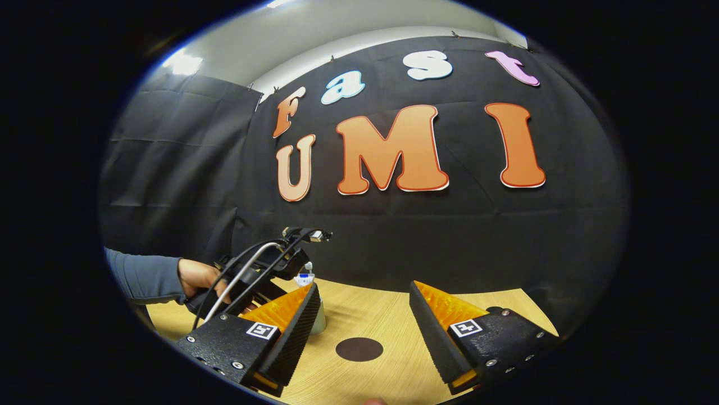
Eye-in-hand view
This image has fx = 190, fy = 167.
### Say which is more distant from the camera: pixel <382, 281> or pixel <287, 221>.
pixel <287, 221>

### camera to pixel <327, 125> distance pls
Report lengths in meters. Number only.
0.65

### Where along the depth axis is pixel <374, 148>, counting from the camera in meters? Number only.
0.55

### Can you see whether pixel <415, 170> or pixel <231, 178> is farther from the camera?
pixel <231, 178>

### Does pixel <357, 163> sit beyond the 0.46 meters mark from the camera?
yes

